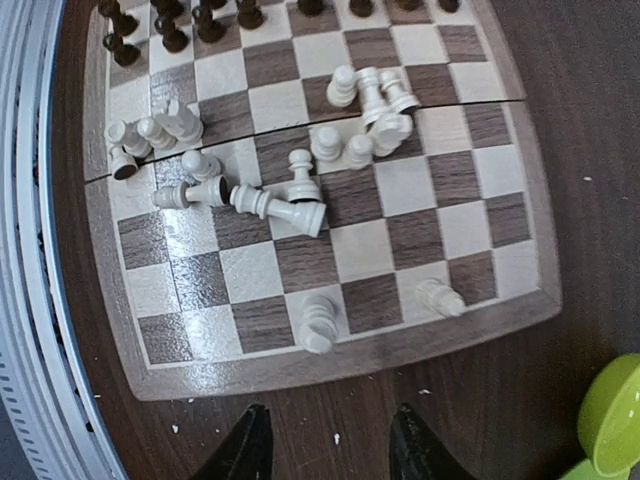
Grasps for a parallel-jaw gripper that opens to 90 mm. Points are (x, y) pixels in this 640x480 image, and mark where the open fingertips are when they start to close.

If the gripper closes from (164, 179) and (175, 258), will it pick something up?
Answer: No

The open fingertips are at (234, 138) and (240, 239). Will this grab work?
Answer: Yes

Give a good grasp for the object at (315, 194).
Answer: [[262, 241], [287, 130]]

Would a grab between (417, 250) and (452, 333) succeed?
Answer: Yes

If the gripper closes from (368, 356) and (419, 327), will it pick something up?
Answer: No

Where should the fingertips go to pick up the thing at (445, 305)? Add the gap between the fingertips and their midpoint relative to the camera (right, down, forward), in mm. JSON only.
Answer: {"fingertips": [[421, 269], [446, 318]], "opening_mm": 30, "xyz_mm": [56, 29, 168]}

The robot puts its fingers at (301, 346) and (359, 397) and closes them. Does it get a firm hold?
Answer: No

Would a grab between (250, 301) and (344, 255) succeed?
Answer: No

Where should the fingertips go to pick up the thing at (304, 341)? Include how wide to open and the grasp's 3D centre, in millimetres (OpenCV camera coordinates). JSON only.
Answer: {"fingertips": [[280, 321], [355, 318]], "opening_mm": 35, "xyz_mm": [-3, 39, 156]}

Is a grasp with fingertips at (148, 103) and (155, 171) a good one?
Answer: Yes

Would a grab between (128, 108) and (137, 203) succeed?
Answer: Yes

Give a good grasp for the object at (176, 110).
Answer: [[139, 109], [157, 165]]

